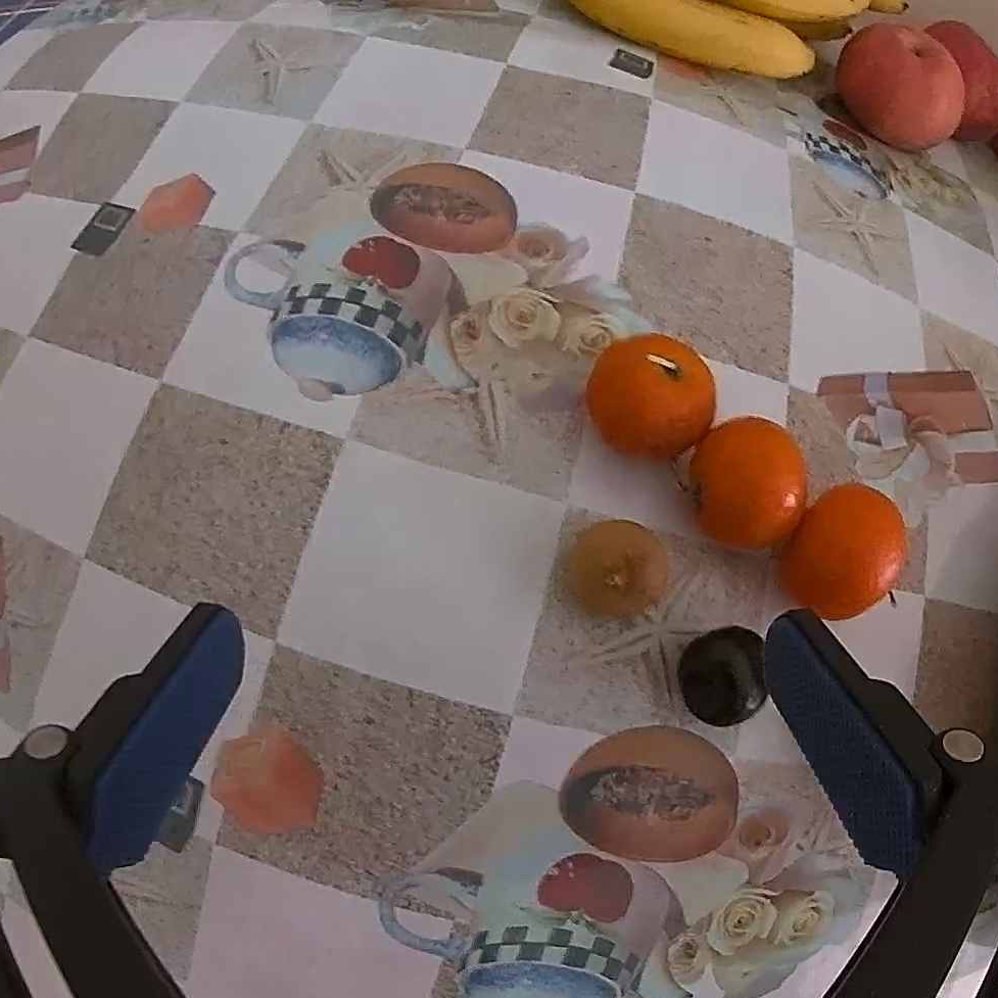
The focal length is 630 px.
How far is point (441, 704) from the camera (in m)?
0.153
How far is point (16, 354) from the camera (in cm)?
17.7
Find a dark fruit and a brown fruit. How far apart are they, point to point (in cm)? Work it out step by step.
Dark fruit: pixel (722, 667), depth ≈ 14.4 cm
Brown fruit: pixel (615, 570), depth ≈ 14.9 cm
Gap across the image ≈ 3.9 cm
Depth gap = 14.9 − 14.4 = 0.5 cm
Total distance = √(gap across the image² + depth gap²) = √(3.9² + 0.5²) = 3.9 cm
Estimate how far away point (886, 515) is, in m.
0.148
